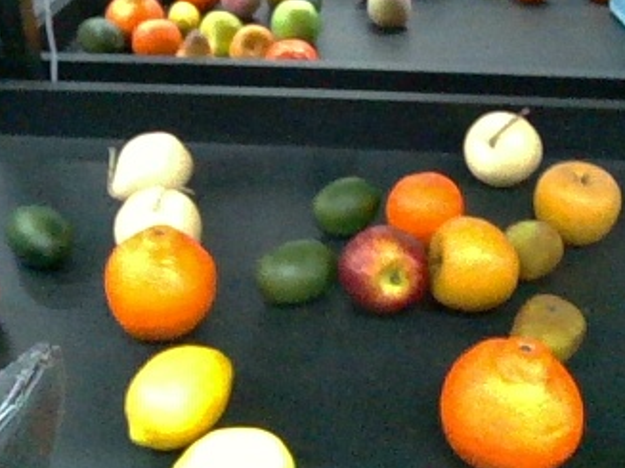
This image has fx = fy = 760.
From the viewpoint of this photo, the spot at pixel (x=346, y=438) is 63 cm away.
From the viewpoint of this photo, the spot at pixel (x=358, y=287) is 73 cm away.
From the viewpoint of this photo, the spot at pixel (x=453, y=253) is 73 cm away.
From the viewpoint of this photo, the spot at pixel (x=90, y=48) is 132 cm away.
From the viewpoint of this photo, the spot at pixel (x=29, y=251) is 79 cm away.
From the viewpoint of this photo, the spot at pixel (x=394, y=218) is 83 cm away.
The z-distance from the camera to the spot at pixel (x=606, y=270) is 81 cm.
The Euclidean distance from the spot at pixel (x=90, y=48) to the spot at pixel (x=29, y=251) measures 63 cm.
